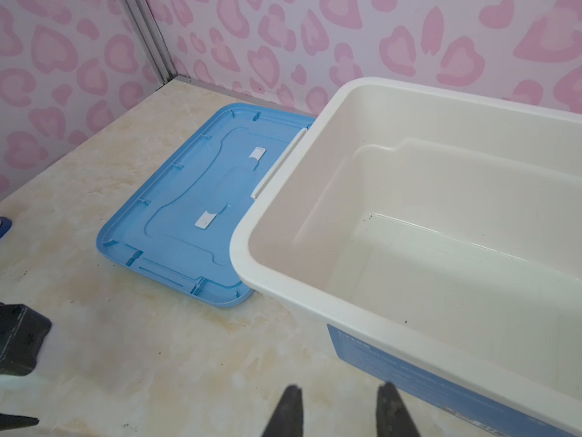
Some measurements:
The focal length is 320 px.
What distance is the surface at [187, 350] from the camera at? Answer: Approximately 37.4 centimeters.
Please tell me the depth of the surface at [59, 109] as seen from the camera. Answer: Approximately 68.4 centimeters.
Compute the depth of the surface at [171, 114] in camera coordinates. Answer: Approximately 66.9 centimeters.
Which is at less depth: the surface at [282, 321] or the surface at [69, 212]? Answer: The surface at [282, 321].
Please give distance of the surface at [69, 212] from the surface at [59, 109]. Answer: Approximately 25.3 centimeters.
quick check: the surface at [413, 178] or the surface at [404, 98] closer to cam? Answer: The surface at [404, 98].
What is the direct line distance between the surface at [404, 98] and the surface at [282, 321]? Answer: Approximately 26.0 centimeters.
Please compute the straight-line distance between the surface at [187, 350] and the surface at [171, 114]. Answer: Approximately 45.4 centimeters.
